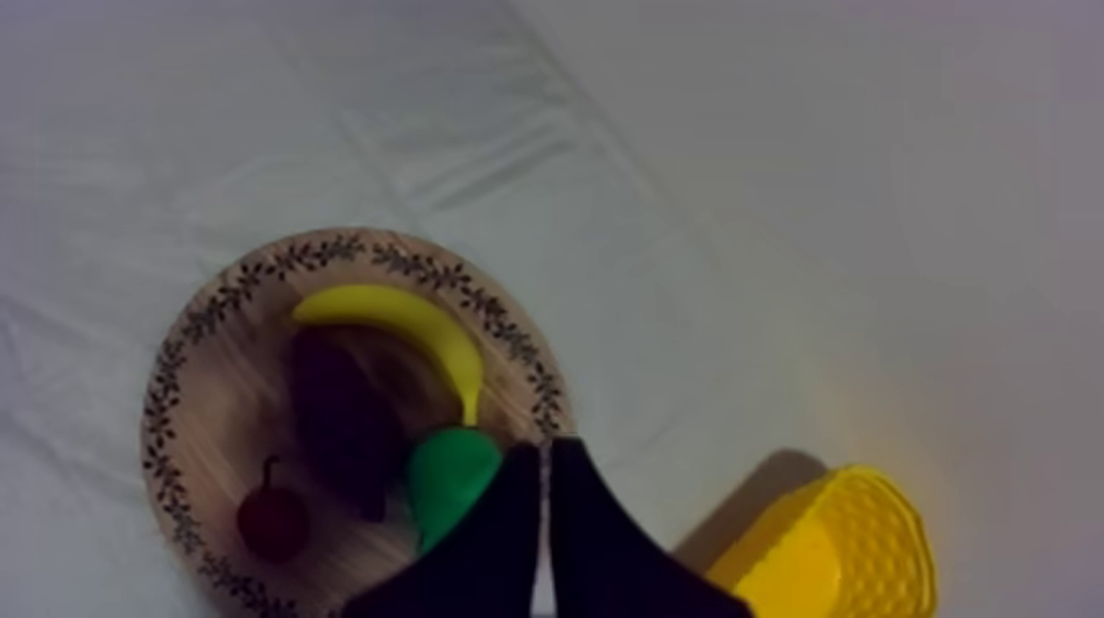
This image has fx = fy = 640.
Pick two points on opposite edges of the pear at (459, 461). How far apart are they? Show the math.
True size ≈ 6.6 cm
Endpoints: (412, 509), (486, 436)
Size in the image = √((486 - 412)² + (509 - 436)²) = 104 px
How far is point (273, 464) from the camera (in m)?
0.38
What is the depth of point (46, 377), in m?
0.34
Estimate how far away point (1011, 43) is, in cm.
30.8
